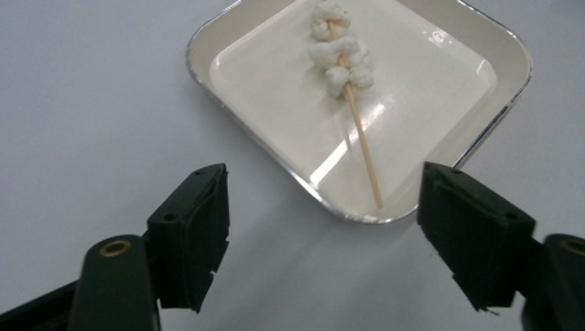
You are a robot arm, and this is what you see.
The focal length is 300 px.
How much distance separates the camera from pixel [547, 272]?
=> Around 0.060 metres.
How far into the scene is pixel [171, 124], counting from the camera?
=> Around 0.166 metres.
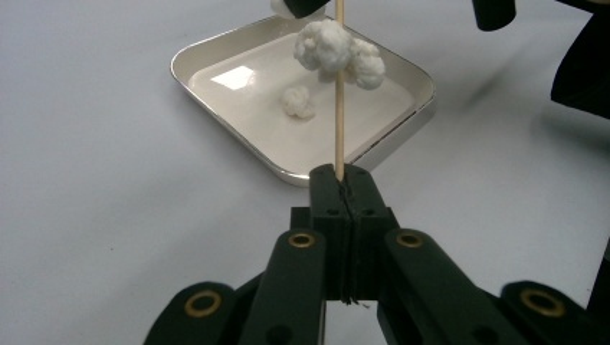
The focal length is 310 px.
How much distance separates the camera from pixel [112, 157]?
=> Around 0.182 metres.
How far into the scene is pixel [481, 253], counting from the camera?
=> Around 0.168 metres.
